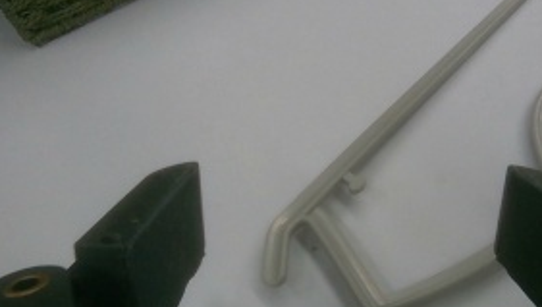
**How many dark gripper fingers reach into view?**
Two fingers

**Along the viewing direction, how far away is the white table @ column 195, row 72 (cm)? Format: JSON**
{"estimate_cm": 27.3}

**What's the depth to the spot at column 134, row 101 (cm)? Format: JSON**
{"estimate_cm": 26.4}

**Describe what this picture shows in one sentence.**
Part of a grey plastic clothes hanger is seen against a plain white surface.

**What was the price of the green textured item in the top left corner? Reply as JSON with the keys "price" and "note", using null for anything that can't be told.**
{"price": null, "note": "The price can't be told from the photo."}

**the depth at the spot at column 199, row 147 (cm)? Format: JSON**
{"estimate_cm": 23.3}

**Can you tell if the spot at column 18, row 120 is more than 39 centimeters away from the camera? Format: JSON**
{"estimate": false}

